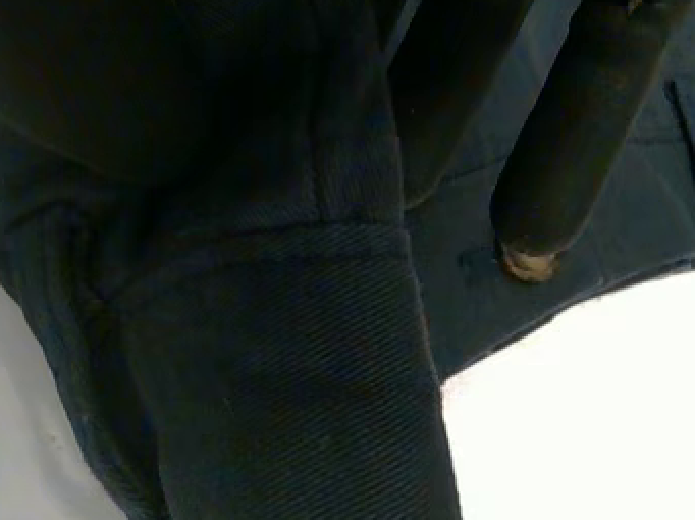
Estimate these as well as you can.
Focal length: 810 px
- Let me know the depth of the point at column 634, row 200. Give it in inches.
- 10.3 inches
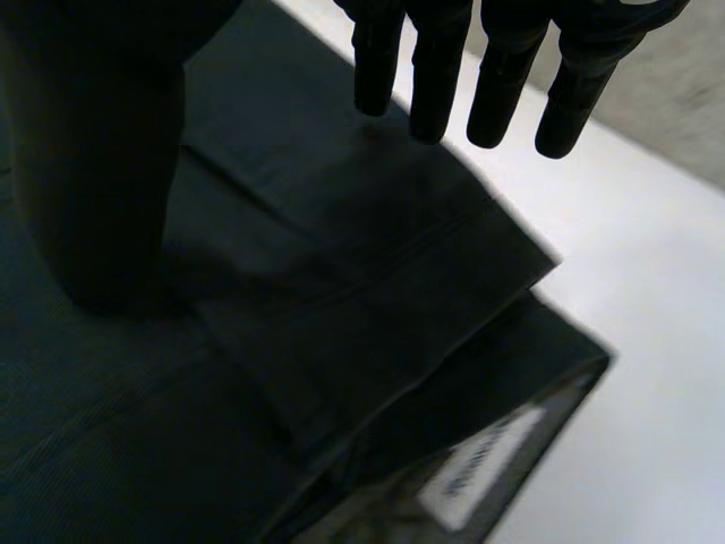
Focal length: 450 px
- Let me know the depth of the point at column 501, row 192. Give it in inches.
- 13.7 inches
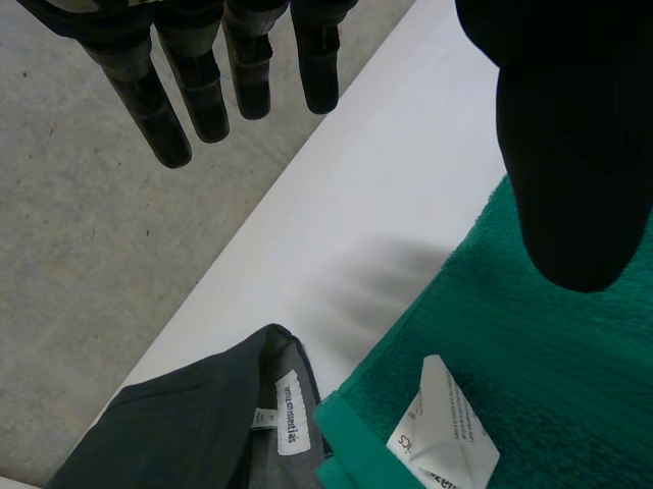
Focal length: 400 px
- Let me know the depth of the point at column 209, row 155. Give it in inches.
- 22.7 inches
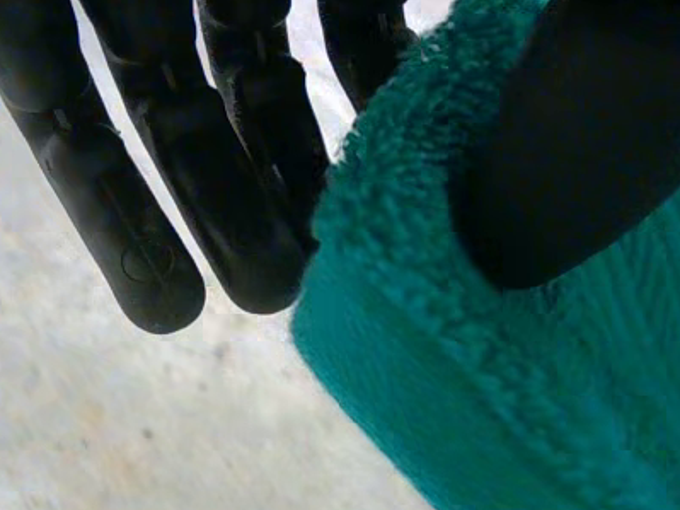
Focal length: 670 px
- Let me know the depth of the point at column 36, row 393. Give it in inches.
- 25.9 inches
